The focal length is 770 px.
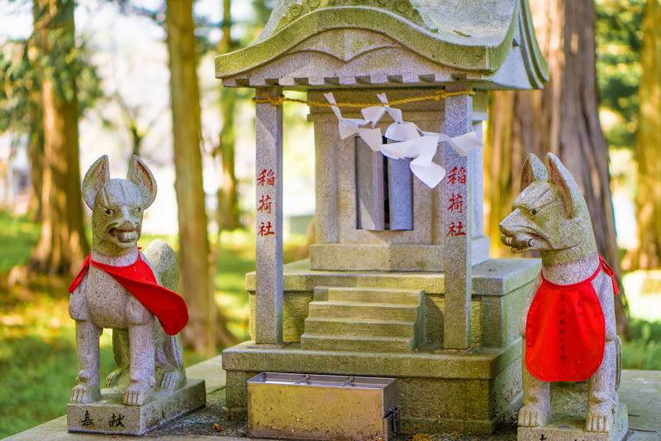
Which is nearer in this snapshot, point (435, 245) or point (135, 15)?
point (435, 245)

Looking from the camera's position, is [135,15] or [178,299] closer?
[178,299]

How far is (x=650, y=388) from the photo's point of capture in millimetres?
6324

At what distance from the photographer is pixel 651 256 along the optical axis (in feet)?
48.0

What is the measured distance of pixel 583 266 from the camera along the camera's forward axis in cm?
452

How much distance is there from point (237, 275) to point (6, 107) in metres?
6.61

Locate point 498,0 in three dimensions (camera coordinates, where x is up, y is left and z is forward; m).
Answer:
(1.65, -1.26, 5.77)

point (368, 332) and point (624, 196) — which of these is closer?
point (368, 332)

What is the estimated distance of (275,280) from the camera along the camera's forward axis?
5656mm

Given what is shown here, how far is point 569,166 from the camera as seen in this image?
342 inches

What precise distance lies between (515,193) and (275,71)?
13.9 ft

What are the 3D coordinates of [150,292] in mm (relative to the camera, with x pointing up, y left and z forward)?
(-478, 1196, 5109)

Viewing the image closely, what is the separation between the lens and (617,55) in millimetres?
19734

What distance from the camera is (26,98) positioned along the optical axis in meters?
12.1

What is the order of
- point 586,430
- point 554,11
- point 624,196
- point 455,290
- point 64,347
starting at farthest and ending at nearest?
point 624,196 → point 64,347 → point 554,11 → point 455,290 → point 586,430

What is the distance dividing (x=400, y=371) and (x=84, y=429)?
7.09ft

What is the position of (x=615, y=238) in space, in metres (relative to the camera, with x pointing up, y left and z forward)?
(-0.21, -3.31, 8.91)

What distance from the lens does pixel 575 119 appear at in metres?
8.77

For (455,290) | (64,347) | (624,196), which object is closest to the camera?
(455,290)

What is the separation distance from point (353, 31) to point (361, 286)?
190cm

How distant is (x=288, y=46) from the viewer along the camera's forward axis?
534 centimetres

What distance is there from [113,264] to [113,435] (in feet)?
3.71

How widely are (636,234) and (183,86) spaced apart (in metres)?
9.52
